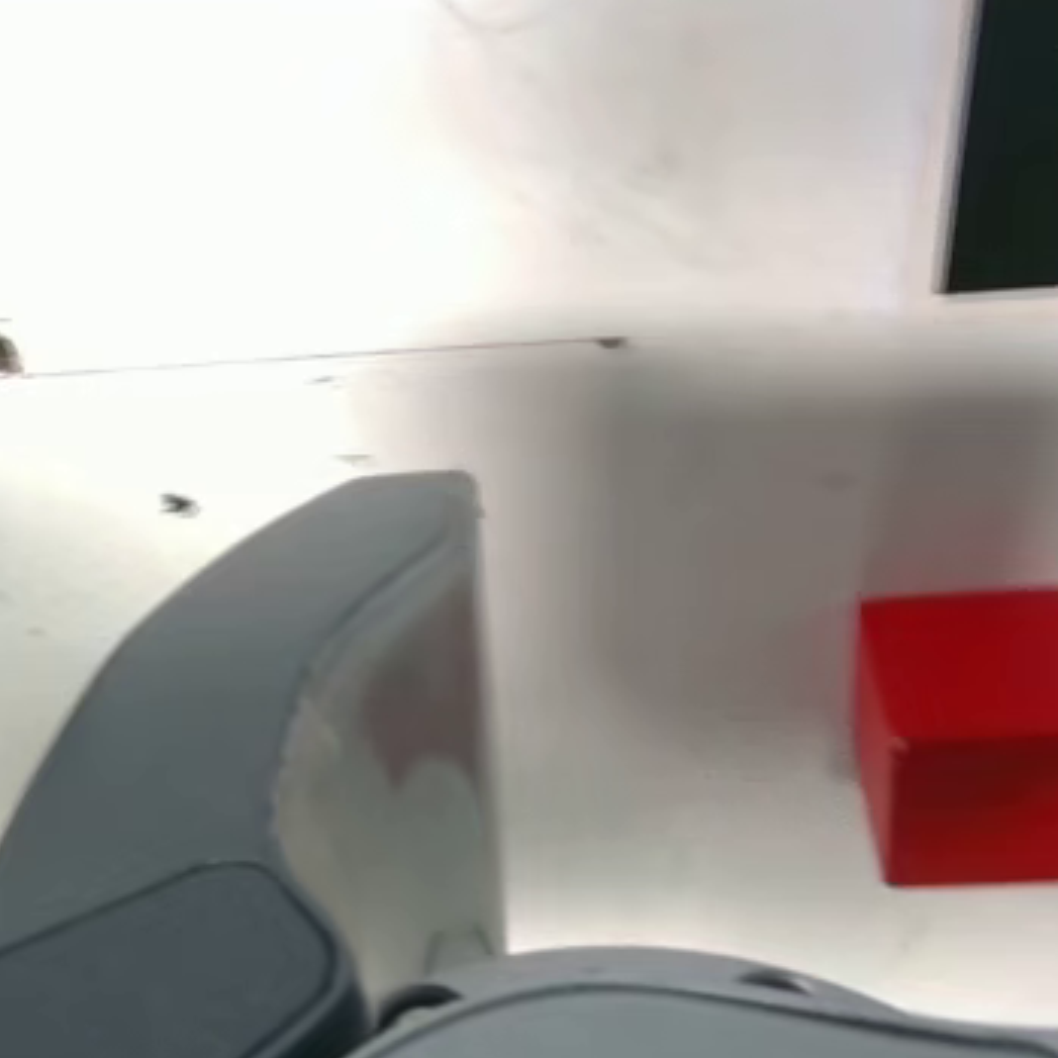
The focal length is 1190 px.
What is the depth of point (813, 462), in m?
0.21
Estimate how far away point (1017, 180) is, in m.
0.18
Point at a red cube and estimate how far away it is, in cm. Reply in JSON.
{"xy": [995, 713], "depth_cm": 20.0}
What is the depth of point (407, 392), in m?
0.21
